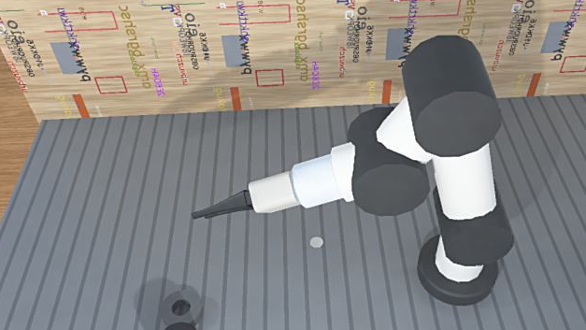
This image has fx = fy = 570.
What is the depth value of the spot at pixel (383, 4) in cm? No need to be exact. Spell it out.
One hundred seventeen centimetres
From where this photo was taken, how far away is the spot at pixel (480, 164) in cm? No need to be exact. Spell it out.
Seventy-six centimetres
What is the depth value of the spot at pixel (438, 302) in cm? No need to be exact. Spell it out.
Ninety-seven centimetres
